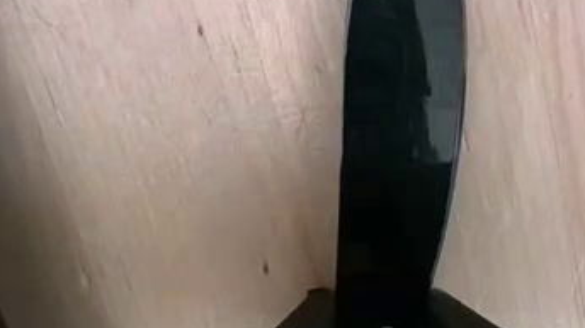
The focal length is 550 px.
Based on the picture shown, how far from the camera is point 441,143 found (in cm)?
9.1

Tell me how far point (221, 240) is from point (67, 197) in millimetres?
33

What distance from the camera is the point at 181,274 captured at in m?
0.111

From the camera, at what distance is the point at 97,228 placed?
11.2 centimetres

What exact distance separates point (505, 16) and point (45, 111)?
0.289ft

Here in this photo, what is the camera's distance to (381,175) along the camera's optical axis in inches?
3.62

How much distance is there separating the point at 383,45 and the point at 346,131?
0.049 ft

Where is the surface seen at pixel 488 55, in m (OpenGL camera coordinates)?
(0.035, 0.019, -0.099)

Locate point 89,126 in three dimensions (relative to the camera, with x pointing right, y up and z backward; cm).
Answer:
(-4.0, 0.7, -10.9)

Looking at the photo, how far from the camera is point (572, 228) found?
100 millimetres

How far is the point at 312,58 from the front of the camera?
0.103 metres

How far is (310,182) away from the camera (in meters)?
0.106

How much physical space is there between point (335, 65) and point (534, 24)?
0.115 feet

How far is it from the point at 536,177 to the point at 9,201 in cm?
10.4

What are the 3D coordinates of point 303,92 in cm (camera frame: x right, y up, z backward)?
(0.2, 1.3, -10.4)

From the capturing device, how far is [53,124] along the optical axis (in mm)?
110

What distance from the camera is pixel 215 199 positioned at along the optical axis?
108 mm
